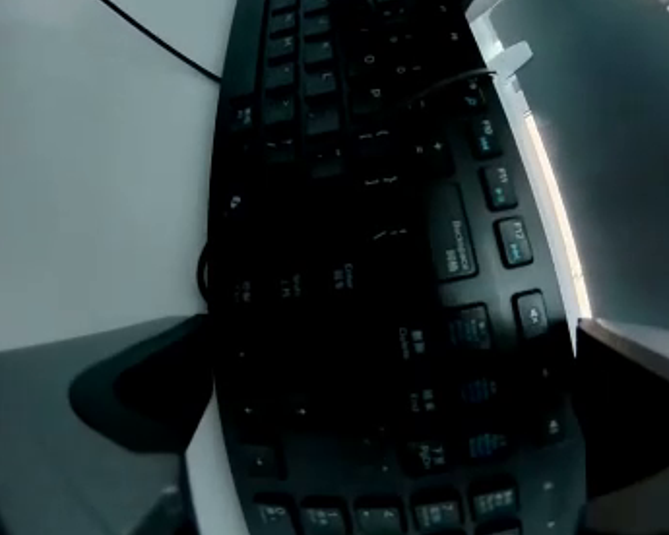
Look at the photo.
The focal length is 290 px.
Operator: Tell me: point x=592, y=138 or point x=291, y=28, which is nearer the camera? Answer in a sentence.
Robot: Depth-wise, of point x=592, y=138 and point x=291, y=28, the nearer is point x=291, y=28.
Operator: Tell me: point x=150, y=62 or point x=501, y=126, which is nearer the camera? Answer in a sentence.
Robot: Depth-wise, of point x=150, y=62 and point x=501, y=126, the nearer is point x=501, y=126.
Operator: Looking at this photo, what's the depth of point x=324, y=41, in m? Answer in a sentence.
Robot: The camera is separated from point x=324, y=41 by 0.108 m.
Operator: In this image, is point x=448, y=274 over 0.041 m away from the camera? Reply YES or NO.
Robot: YES.
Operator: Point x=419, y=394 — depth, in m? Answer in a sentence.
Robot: The distance between the lens and point x=419, y=394 is 0.104 m.
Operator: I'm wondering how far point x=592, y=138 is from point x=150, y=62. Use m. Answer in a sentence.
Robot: The distance of point x=150, y=62 from point x=592, y=138 is about 0.428 m.
